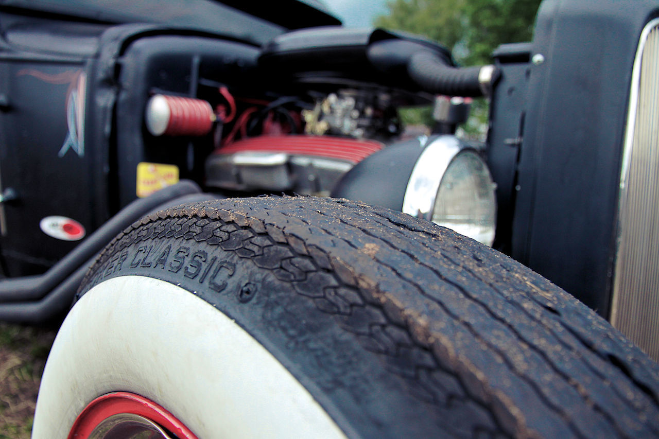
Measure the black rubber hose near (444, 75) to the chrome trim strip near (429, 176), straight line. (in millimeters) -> 445 mm
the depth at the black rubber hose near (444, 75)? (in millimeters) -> 1450 mm
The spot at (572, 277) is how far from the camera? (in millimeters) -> 1106 mm
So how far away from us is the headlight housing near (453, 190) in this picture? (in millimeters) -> 1130 mm
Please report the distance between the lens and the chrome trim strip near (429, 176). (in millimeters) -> 1095 mm
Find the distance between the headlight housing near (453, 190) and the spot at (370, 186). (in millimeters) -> 148 mm
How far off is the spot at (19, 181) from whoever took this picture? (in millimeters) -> 1598 mm
